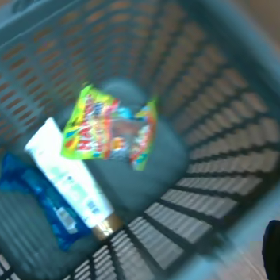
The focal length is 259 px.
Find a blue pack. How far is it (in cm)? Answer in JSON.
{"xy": [40, 201], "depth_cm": 40.2}
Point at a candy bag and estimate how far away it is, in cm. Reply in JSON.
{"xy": [106, 126], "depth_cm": 43.5}
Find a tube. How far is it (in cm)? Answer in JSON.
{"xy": [67, 178], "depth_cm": 41.6}
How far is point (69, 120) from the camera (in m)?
0.46
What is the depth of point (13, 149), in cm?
45.0
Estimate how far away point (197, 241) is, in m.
0.25
